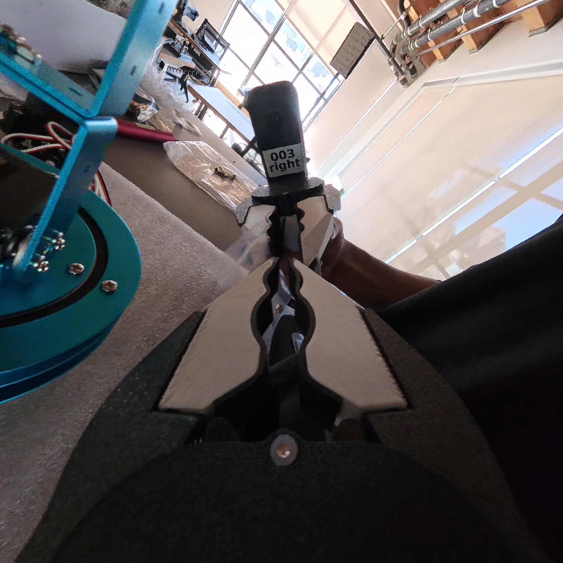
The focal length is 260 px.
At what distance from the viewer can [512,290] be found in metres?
0.211

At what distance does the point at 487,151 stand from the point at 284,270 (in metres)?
2.937

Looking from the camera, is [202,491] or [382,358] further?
[382,358]

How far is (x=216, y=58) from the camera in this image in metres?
3.500

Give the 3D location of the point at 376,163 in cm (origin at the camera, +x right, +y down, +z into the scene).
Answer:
(155.1, -192.6, 415.2)

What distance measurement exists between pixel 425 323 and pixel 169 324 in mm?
242

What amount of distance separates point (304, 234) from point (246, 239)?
4.3 centimetres

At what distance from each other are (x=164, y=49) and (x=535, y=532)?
291.1 cm

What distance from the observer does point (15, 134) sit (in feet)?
0.656

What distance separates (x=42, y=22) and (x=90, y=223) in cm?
32.6

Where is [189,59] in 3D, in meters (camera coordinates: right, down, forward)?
(-0.821, -1.995, 2.349)

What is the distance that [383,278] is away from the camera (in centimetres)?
36.0

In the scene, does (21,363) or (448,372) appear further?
(448,372)

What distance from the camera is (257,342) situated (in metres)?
0.081

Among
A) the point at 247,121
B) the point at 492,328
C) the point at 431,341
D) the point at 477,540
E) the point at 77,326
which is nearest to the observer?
the point at 477,540

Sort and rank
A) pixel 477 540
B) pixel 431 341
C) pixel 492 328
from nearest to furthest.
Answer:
pixel 477 540, pixel 492 328, pixel 431 341

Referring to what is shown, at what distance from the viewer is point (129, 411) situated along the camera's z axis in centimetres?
6.3

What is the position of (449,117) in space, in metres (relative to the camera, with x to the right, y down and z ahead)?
(2.041, -1.982, 3.065)

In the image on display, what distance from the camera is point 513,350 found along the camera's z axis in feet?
0.592

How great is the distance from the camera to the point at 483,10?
2465mm

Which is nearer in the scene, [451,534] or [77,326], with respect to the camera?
[451,534]

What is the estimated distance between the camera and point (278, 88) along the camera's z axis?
0.696ft

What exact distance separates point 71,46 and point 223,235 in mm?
291
